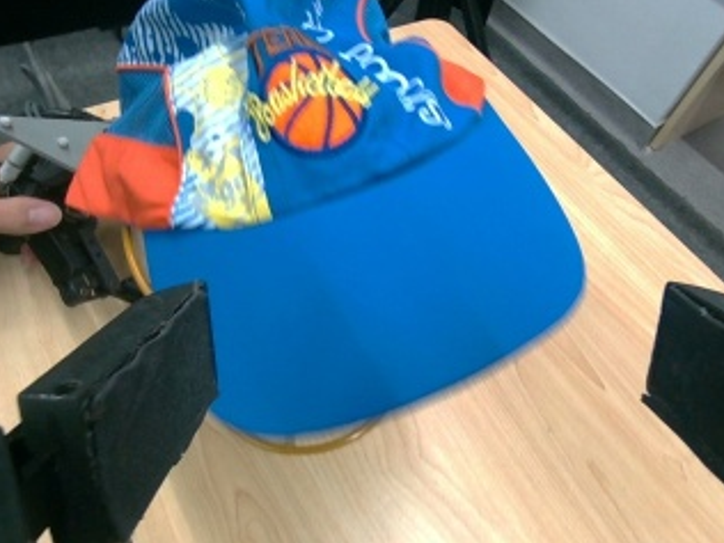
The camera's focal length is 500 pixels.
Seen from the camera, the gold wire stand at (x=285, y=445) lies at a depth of 348mm.
